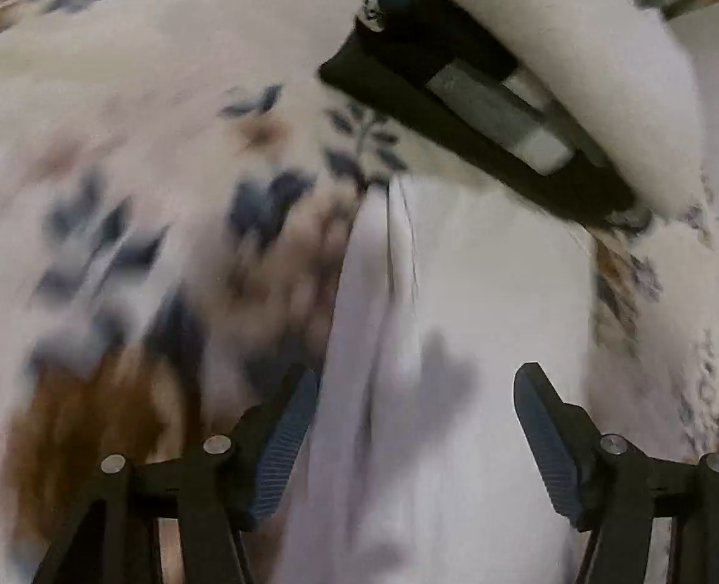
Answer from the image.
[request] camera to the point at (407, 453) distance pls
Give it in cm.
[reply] Roughly 17.2 cm.
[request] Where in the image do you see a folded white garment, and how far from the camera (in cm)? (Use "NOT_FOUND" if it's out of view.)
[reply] (473, 343), 20.3 cm
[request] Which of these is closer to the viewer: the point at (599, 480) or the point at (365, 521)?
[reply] The point at (599, 480).
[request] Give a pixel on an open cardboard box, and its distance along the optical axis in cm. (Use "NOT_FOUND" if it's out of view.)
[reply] NOT_FOUND
